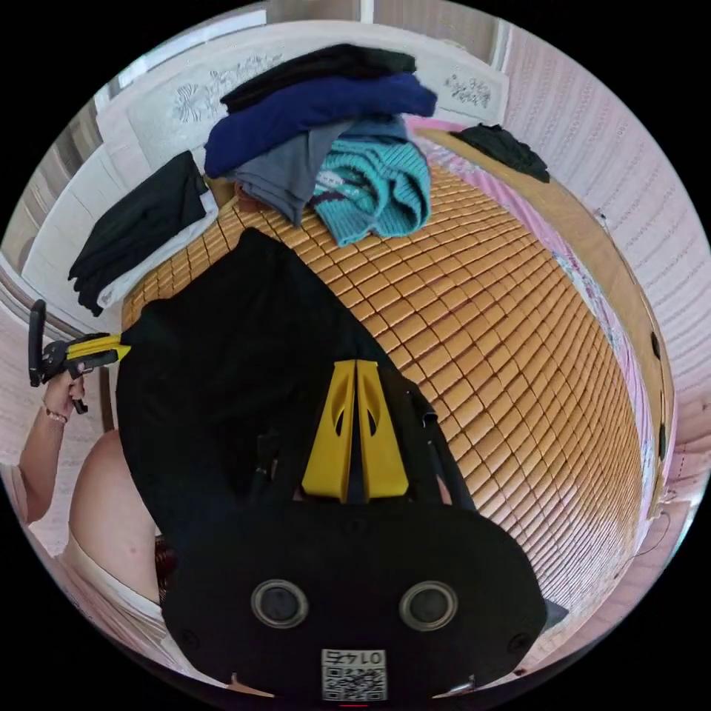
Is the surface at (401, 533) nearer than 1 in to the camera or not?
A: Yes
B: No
B
